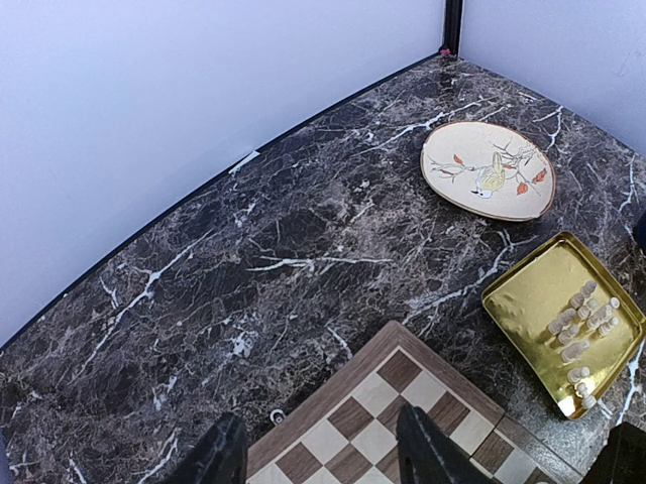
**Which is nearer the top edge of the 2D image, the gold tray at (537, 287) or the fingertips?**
the gold tray at (537, 287)

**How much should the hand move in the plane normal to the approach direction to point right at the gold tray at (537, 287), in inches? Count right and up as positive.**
9.8, -3.8

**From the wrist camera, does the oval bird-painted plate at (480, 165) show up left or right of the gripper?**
right

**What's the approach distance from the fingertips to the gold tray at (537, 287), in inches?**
8.9

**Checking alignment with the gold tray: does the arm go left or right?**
right

